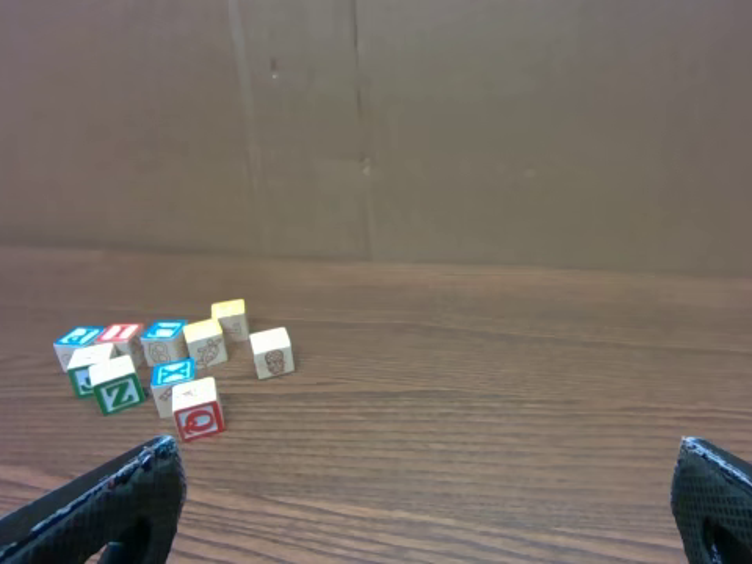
Taken left-right from the claw, the green-lettered cube located at (113, 378) is located 24.0 cm left.
The forward distance from the fingertips along the gripper's pointing direction to the green-lettered cube located at (113, 378) is 24.7 cm.
